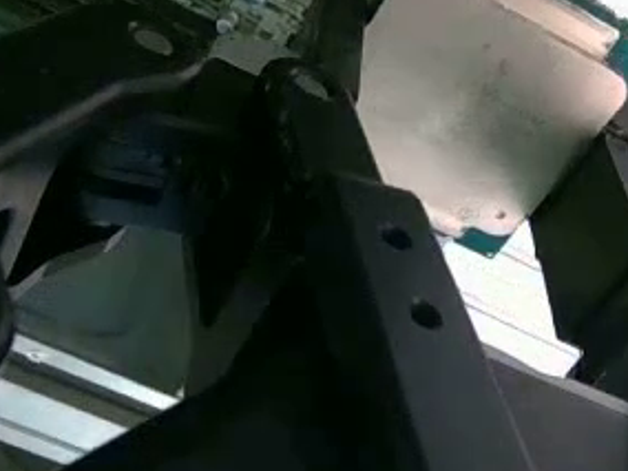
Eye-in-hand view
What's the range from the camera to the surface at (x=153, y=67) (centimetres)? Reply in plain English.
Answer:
The range from the camera to the surface at (x=153, y=67) is 10.0 centimetres.
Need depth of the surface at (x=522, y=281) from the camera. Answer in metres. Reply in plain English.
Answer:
Relative to the camera, the surface at (x=522, y=281) sits at a depth of 0.452 metres.
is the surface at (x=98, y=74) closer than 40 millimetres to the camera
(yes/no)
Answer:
No
